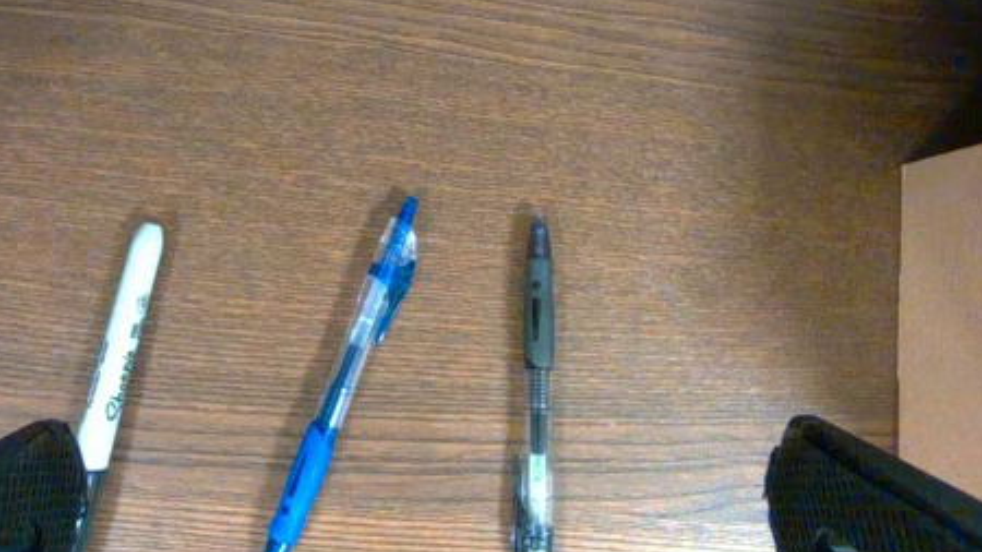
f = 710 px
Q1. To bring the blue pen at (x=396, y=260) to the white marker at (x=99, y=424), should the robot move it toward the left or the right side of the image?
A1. left

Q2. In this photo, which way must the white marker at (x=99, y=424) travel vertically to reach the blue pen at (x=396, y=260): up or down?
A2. up

